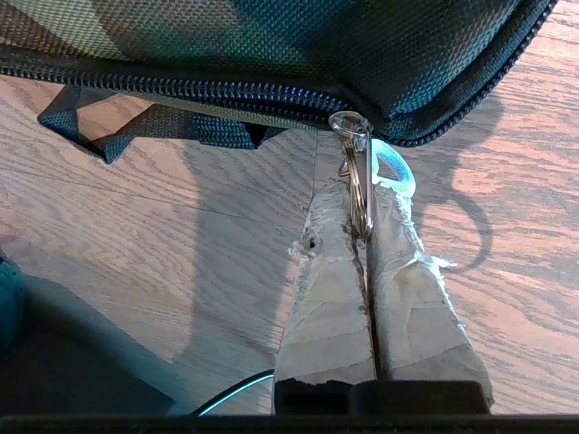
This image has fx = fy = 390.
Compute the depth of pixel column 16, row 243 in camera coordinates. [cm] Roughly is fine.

42

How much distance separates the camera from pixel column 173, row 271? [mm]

384

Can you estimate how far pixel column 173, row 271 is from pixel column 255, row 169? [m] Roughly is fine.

0.15

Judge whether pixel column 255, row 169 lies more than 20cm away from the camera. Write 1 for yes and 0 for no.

1

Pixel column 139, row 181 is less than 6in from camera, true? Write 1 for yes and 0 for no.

0

